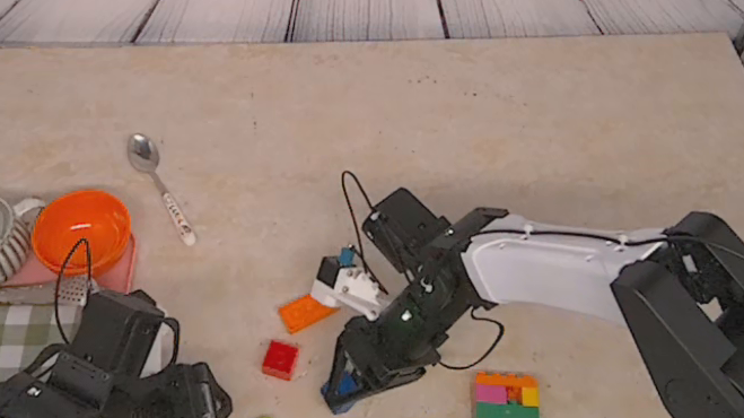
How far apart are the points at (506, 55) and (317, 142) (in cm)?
32.2
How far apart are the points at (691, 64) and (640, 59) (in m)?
0.07
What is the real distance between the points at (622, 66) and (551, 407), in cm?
53.3
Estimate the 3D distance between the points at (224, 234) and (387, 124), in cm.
27.0
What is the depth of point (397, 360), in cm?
82.1
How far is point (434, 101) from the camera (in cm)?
117.7
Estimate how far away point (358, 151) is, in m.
1.12
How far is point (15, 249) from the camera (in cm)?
95.8
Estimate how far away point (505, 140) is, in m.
1.13
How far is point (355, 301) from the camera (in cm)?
87.1
